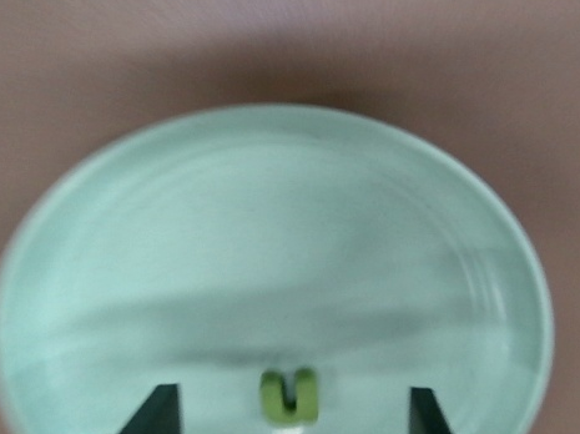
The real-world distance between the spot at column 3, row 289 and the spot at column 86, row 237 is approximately 3 cm.
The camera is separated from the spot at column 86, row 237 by 17 cm.
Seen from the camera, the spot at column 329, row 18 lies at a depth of 16 cm.
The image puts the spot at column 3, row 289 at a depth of 16 cm.
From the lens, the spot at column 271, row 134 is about 16 cm away.
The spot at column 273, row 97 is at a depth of 17 cm.
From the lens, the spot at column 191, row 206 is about 17 cm away.
